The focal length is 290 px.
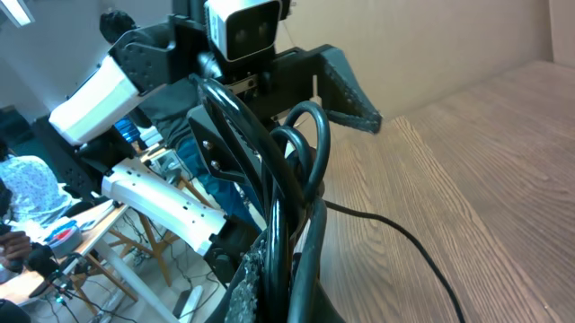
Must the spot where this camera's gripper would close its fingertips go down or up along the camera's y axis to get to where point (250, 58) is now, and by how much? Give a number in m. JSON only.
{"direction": "up", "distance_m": 0.112}

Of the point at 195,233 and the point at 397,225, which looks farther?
the point at 397,225

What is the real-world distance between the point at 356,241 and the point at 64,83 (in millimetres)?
3626

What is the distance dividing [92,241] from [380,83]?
49.79 inches

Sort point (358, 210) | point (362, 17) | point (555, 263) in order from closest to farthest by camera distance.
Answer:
point (555, 263) → point (358, 210) → point (362, 17)

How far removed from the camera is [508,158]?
553 mm

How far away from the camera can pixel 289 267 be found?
8.2 centimetres

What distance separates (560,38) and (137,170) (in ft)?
3.204

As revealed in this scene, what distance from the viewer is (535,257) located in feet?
1.246

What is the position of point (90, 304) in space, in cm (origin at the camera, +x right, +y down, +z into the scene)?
(-143.5, 106.7, 212.8)

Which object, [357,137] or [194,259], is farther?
[194,259]

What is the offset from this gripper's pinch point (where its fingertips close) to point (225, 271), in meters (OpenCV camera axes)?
(-0.094, 0.141, 0.363)

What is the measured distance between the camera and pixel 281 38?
2.841 feet

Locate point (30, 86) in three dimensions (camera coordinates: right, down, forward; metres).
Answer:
(-2.701, -0.780, 3.074)

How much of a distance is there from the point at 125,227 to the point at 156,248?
1.408 ft

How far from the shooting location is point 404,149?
0.757 m

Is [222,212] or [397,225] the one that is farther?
[397,225]

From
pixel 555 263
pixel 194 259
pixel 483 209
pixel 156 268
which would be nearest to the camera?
pixel 555 263

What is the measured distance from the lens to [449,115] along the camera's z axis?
79.7 cm

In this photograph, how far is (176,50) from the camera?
0.292m

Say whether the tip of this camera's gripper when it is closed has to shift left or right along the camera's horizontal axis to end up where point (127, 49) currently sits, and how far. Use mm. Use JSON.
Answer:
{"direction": "left", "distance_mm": 163}

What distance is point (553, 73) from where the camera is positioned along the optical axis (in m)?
0.729

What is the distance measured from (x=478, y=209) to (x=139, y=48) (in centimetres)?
54.7

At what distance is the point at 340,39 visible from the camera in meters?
0.859

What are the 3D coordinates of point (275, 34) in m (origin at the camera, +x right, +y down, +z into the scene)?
(-0.007, -0.093, 0.216)

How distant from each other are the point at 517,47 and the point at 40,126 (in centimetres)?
112.4

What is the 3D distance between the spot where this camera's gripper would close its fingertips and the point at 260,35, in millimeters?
168
